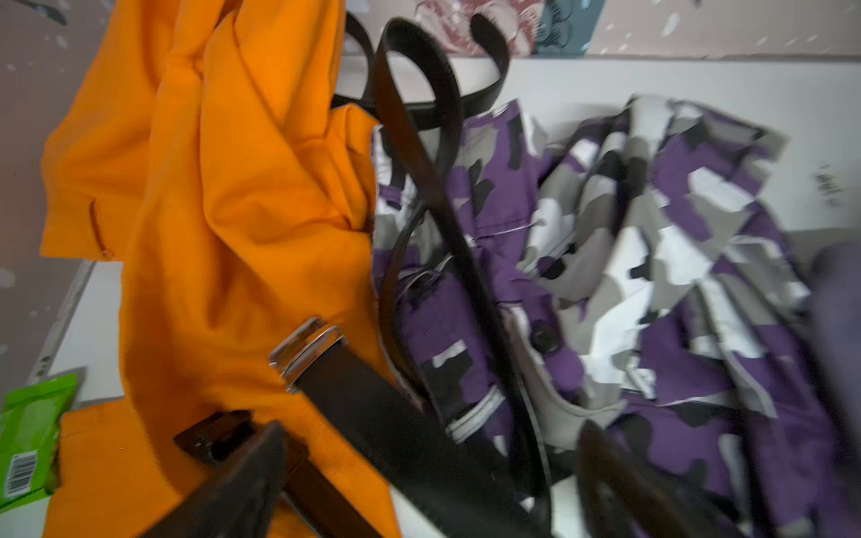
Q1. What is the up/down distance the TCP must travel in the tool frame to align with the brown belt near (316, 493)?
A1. down: 13.4 centimetres

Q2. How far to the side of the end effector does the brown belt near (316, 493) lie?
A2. left: 7.5 centimetres

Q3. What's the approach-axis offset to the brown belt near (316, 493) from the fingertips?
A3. 5.4 centimetres

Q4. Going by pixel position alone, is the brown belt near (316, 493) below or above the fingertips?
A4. below

